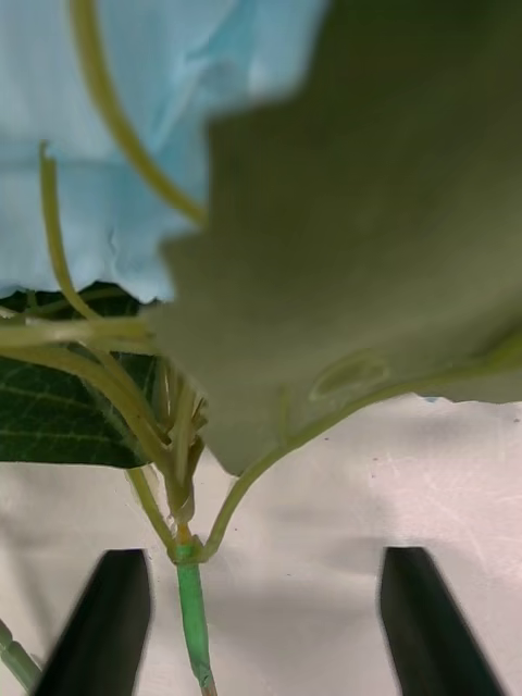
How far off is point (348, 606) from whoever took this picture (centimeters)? Approx. 11.0 centimeters
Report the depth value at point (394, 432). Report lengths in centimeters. Approx. 10.0 centimeters
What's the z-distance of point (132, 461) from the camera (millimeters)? Approx. 114 millimeters
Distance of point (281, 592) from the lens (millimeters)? Approx. 112 millimeters
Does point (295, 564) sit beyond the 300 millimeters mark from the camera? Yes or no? No
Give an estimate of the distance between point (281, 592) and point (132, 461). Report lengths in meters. Approx. 0.053 meters
